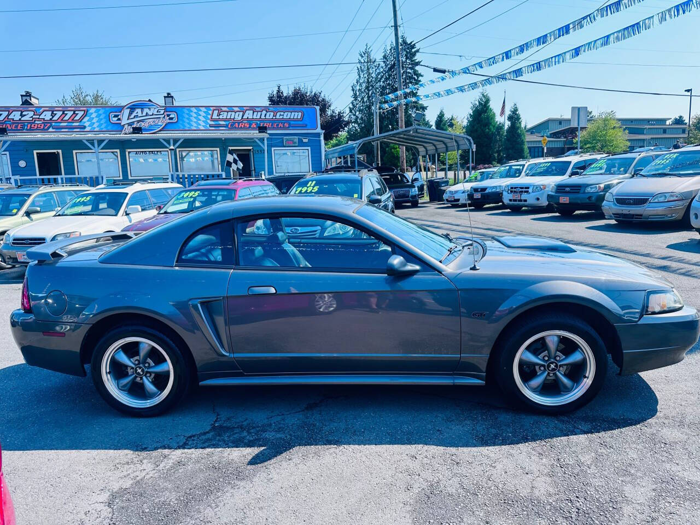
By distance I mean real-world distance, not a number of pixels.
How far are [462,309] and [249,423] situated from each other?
5.43 feet

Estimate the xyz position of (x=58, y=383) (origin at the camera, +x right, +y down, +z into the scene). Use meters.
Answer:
(-2.48, 1.03, 4.54)

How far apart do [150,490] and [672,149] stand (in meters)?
16.1

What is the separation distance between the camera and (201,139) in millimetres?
25188

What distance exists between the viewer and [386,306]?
3.52 m

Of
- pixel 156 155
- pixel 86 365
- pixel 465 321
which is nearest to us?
pixel 465 321

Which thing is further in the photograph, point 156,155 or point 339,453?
point 156,155

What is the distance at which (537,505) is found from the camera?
8.82 feet

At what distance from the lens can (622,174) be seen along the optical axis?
15.3 m

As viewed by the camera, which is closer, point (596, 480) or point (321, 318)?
point (596, 480)

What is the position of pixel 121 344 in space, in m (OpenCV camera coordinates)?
(-1.61, 0.58, 3.75)

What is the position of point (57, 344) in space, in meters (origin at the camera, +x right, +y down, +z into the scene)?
(-2.09, 0.58, 3.82)

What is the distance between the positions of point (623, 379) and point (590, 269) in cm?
107

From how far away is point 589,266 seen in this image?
149 inches

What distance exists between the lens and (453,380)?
11.8 ft

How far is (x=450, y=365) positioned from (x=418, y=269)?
68cm

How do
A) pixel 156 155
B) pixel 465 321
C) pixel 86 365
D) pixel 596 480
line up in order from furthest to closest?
pixel 156 155 → pixel 86 365 → pixel 465 321 → pixel 596 480

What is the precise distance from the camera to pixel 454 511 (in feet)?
8.72

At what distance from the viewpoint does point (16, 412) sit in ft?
13.0

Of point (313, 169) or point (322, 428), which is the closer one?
point (322, 428)

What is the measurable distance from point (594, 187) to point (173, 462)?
46.3ft

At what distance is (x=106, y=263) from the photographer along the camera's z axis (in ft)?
12.6

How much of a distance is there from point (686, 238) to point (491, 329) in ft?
29.7
